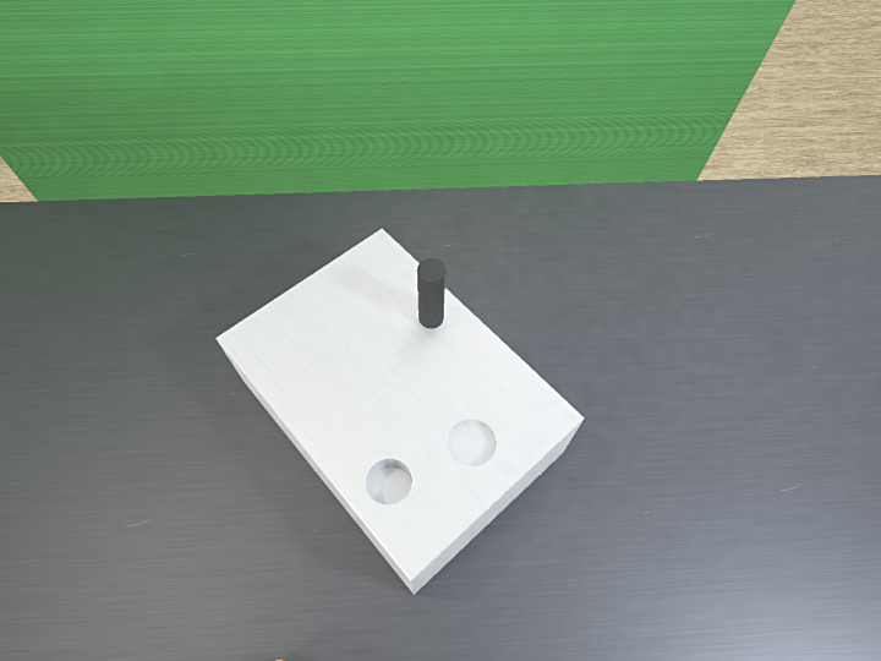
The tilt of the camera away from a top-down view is 30 degrees.
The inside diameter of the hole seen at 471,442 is 20 millimeters.
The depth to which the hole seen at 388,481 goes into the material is 12 millimeters.
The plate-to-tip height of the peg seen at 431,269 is 37 millimeters.
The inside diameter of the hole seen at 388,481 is 18 millimeters.
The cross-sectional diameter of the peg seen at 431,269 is 12 millimeters.
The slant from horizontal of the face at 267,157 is 90 degrees.
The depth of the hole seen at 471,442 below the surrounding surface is 5 millimeters.
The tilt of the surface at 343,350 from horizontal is 0 degrees.
